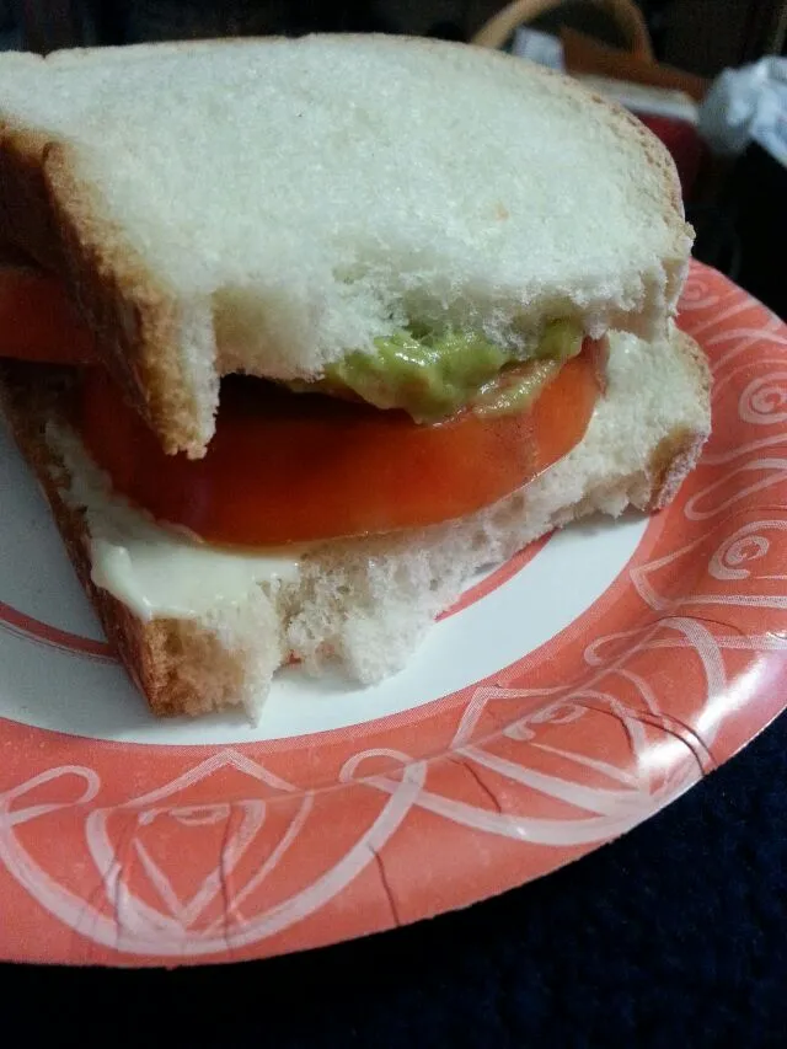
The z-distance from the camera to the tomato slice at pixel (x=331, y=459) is 21.0 cm.
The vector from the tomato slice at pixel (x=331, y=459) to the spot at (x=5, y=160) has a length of 7.3 cm.
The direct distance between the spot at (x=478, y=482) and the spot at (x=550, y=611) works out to 2.5 cm.
